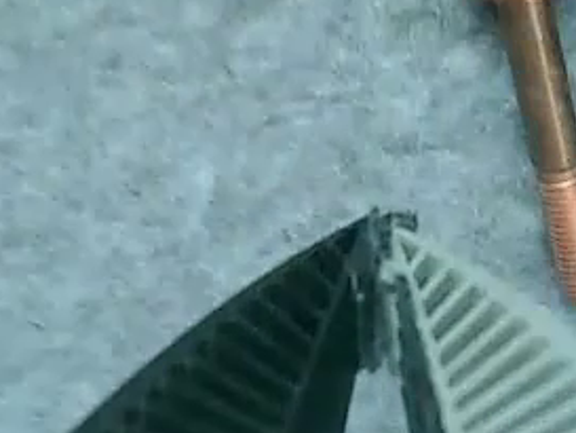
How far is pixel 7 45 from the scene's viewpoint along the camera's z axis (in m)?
0.191

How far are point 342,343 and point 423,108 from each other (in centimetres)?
7.0

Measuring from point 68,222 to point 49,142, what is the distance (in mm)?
17

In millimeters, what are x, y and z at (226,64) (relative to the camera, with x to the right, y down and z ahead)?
(-12, -29, 183)

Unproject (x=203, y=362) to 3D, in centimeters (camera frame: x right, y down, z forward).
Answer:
(-0.9, 1.6, 10.8)

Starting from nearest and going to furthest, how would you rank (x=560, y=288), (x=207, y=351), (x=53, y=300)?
(x=207, y=351) → (x=560, y=288) → (x=53, y=300)

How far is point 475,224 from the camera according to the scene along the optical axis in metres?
0.185

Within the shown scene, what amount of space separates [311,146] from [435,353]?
8.5 cm

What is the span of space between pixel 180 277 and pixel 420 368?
3.97 inches

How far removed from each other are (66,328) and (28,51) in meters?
0.059

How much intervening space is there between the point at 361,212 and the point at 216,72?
0.039m

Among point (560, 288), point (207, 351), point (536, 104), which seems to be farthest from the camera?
point (560, 288)

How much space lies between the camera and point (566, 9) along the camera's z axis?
16.6 centimetres

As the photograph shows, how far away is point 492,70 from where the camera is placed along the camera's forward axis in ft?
0.568

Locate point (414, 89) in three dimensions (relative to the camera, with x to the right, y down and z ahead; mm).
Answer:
(24, -24, 177)

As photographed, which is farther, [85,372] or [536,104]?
[85,372]

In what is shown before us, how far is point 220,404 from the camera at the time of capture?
0.101m

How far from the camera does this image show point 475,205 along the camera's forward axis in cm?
18.4

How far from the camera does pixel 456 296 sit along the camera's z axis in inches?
4.57

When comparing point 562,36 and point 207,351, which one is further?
point 562,36

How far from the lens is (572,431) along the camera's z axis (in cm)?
9.2

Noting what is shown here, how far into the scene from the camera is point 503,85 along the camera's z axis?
0.570ft

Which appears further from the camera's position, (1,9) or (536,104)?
(1,9)
